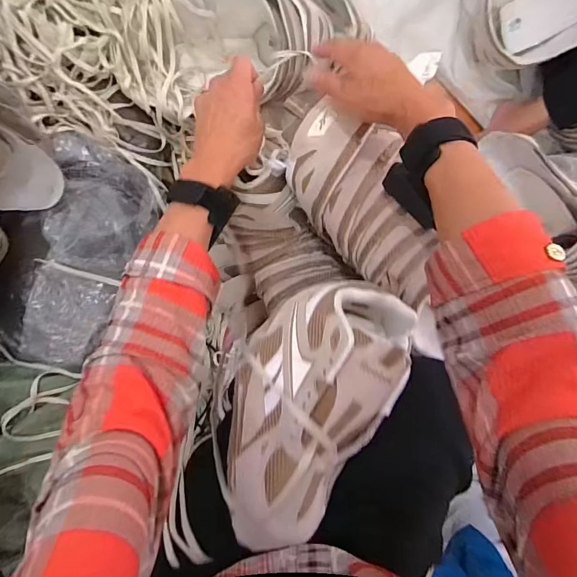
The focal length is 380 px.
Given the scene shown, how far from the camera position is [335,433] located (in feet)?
1.052

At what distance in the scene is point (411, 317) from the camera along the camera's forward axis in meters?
0.351

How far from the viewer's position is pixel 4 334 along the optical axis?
1.866 feet

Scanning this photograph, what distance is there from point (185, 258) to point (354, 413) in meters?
0.192

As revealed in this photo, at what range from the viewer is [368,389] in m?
0.314

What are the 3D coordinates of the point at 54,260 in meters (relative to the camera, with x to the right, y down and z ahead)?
(-0.340, -0.040, 0.545)

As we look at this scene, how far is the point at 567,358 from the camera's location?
21.7cm

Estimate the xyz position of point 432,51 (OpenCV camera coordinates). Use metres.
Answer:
(0.277, -0.455, 0.722)

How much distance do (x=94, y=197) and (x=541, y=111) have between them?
784mm

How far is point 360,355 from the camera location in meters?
0.305

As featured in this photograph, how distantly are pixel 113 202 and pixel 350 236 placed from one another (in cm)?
41.2

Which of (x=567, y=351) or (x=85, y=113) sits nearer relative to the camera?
(x=567, y=351)

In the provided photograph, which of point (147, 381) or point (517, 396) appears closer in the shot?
point (517, 396)

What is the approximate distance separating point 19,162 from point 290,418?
0.511 metres

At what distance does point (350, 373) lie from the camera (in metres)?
0.307

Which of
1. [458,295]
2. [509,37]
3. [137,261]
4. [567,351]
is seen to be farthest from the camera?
[509,37]

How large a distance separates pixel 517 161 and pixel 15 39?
81.2cm

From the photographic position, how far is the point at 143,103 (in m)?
0.594

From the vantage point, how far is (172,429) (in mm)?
281

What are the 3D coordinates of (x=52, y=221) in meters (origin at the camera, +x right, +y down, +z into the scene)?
(-0.345, -0.097, 0.549)

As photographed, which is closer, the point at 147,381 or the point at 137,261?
the point at 147,381

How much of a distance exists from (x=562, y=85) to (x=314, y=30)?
1.705ft

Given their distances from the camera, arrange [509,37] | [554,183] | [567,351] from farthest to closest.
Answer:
[509,37] → [554,183] → [567,351]
